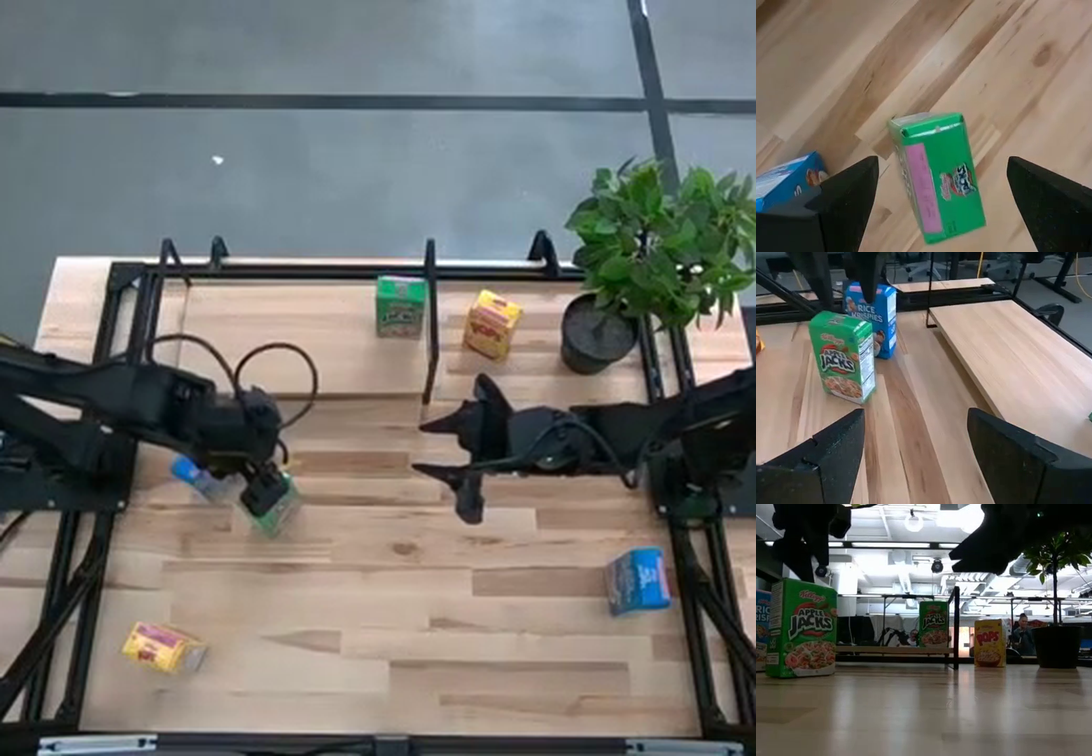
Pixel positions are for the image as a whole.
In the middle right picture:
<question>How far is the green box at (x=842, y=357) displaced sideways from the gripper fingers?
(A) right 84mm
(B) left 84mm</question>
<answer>B</answer>
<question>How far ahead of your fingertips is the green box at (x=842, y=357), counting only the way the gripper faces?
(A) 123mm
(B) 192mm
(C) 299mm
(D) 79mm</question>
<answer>B</answer>
